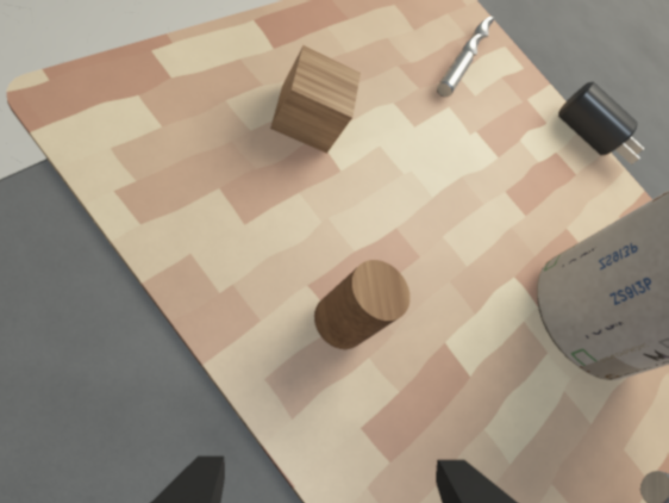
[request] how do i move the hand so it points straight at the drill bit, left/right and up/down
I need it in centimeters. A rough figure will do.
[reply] right by 9, then up by 13
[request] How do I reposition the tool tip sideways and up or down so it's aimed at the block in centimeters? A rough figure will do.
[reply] left by 0, then up by 10
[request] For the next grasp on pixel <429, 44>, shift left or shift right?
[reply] right
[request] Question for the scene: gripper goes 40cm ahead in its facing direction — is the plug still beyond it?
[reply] No
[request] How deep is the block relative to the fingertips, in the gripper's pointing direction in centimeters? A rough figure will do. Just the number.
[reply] 14
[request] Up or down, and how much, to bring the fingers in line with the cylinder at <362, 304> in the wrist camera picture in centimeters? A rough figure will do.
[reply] up by 3
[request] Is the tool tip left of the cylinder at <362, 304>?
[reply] Yes
